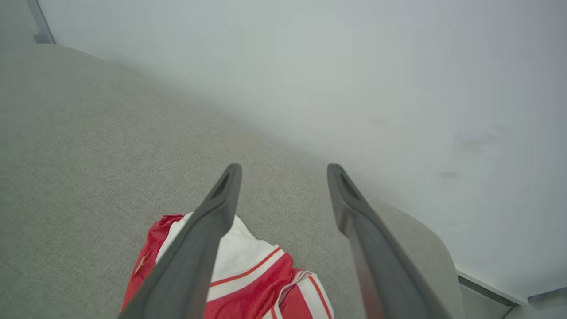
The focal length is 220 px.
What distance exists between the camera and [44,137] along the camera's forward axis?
32.7cm

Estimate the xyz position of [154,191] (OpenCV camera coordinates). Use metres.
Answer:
(-0.187, 0.052, 0.313)

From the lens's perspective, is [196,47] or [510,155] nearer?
[510,155]

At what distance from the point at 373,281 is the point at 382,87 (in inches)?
18.61

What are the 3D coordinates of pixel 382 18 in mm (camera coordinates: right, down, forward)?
(183, -251, 387)

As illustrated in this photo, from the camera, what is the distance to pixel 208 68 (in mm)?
606

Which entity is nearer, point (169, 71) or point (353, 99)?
point (353, 99)

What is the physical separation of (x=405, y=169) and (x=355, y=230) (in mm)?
551

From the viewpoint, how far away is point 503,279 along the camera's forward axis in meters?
0.63

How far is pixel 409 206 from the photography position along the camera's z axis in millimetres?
610

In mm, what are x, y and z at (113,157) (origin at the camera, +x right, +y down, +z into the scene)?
(-267, 3, 334)

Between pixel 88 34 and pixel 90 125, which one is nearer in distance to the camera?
pixel 90 125

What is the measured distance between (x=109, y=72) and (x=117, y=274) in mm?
488

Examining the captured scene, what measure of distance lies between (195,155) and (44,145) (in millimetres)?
227

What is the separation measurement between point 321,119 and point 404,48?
0.765ft

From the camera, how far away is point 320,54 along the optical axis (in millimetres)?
468

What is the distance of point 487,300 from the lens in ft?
2.31

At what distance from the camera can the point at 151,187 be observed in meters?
0.32

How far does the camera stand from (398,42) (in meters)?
0.40

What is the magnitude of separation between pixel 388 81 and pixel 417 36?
0.09 meters

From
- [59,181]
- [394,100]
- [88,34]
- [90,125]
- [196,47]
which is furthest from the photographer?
[88,34]

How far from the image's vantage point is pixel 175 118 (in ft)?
1.44

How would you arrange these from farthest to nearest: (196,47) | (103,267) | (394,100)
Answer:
(196,47), (394,100), (103,267)
